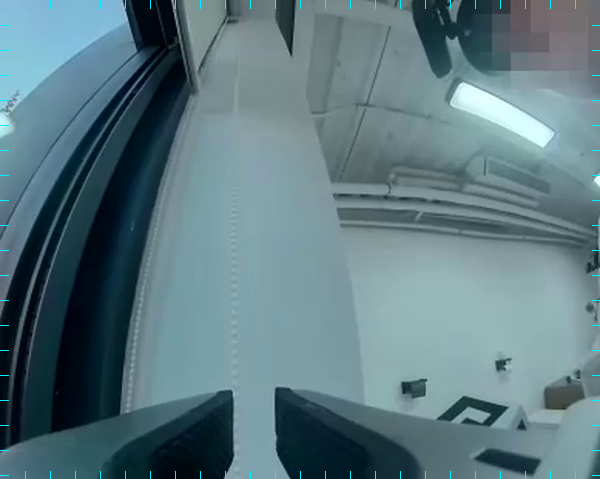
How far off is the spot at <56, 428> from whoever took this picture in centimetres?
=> about 8.4cm
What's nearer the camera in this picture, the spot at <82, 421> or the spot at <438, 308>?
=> the spot at <82, 421>
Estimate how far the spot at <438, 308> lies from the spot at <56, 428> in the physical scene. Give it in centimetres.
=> about 237.9cm
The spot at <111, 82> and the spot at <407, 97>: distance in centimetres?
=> about 183.8cm
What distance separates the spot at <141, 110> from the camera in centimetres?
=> about 28.2cm
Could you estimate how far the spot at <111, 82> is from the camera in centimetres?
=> about 27.9cm
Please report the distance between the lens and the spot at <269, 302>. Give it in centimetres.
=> about 21.6cm
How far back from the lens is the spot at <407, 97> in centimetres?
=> about 157.1cm
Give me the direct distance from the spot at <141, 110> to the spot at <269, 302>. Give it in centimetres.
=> about 33.5cm
